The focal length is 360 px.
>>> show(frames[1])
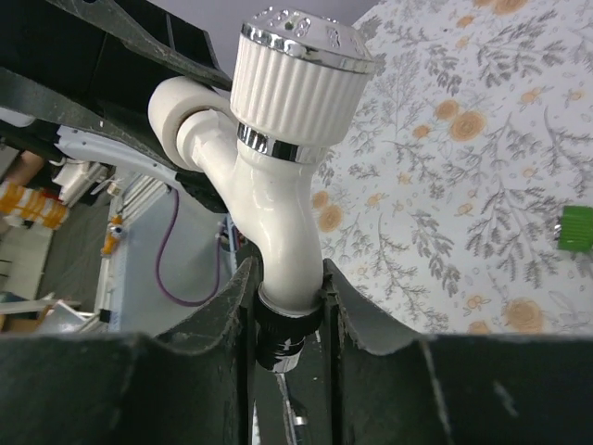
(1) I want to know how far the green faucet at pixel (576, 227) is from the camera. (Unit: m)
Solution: It's 0.279 m away.
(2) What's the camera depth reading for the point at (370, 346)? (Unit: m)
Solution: The depth is 0.063 m.
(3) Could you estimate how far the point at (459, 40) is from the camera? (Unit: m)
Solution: The camera is 0.478 m from the point at (459, 40).
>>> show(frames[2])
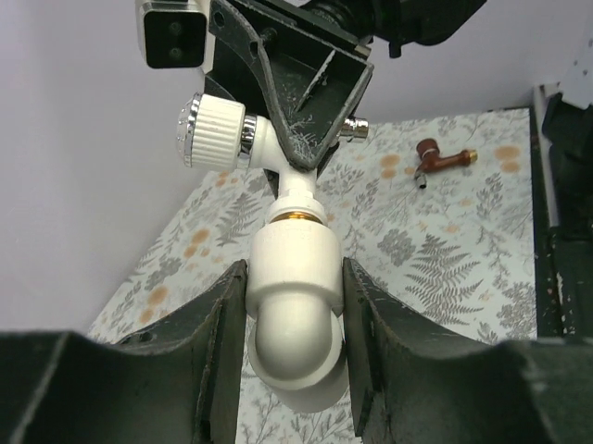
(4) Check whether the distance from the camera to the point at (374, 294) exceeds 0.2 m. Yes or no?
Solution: no
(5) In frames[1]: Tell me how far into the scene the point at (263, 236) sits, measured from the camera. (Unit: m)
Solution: Close to 0.114 m.
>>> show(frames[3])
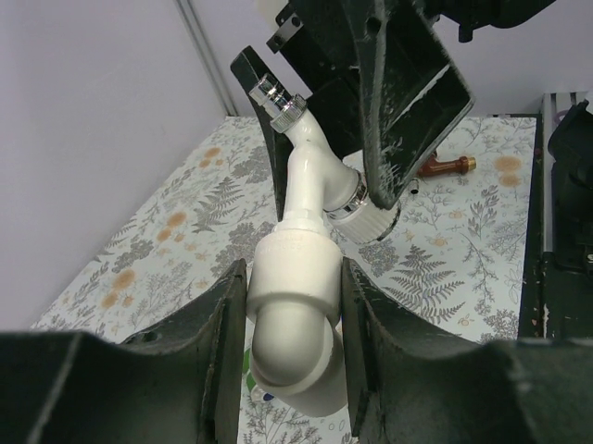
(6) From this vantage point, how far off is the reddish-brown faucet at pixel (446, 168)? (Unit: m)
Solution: Depth: 0.583 m.
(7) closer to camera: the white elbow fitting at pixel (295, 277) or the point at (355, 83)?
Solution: Should be the white elbow fitting at pixel (295, 277).
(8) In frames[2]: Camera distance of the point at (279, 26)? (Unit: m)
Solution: Roughly 0.201 m from the viewpoint.
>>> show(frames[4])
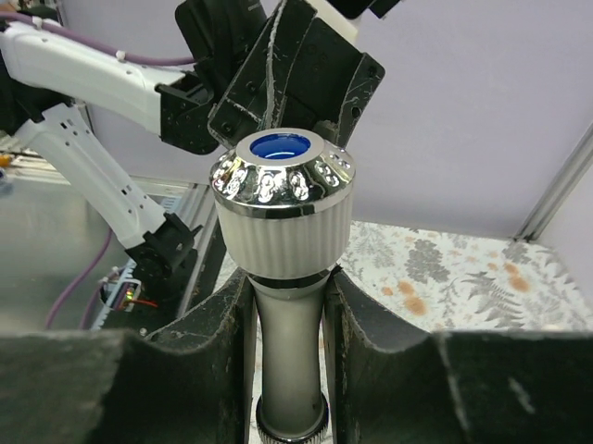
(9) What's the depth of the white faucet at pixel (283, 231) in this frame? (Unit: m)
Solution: Around 0.085 m.
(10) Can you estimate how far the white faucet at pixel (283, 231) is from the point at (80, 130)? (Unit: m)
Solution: 0.467 m
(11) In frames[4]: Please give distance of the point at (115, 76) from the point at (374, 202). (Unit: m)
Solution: I get 0.625 m.
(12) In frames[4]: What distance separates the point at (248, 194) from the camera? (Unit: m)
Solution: Roughly 0.084 m.
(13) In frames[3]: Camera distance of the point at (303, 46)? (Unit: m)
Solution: Roughly 0.235 m.
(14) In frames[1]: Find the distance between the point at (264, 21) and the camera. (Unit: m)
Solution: Depth: 0.095 m.
